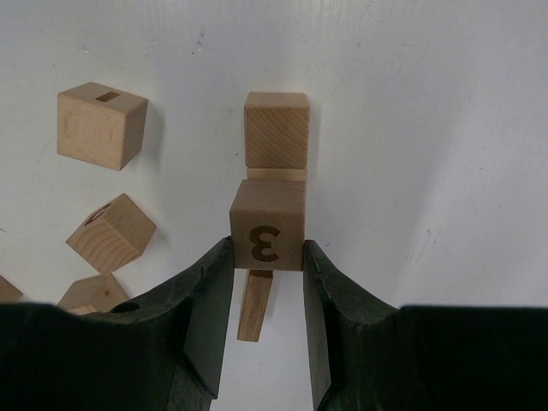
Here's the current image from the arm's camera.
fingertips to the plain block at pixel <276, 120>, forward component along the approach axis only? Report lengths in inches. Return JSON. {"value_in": 1.7}
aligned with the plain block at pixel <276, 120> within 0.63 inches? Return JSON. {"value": false}
